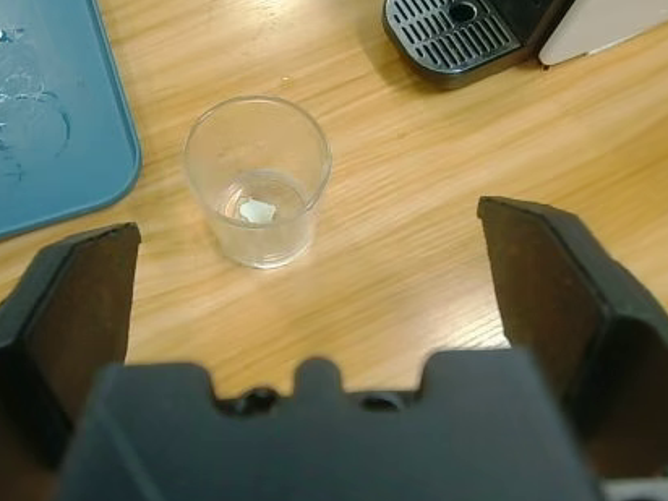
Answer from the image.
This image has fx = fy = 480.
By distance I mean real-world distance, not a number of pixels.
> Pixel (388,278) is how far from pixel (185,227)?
approx. 0.133 meters
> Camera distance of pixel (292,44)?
approx. 0.353 meters
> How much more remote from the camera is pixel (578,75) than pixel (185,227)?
approx. 0.066 meters
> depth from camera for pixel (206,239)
approx. 0.302 meters
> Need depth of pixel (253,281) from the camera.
approx. 0.297 meters
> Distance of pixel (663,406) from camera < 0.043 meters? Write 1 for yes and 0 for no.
0
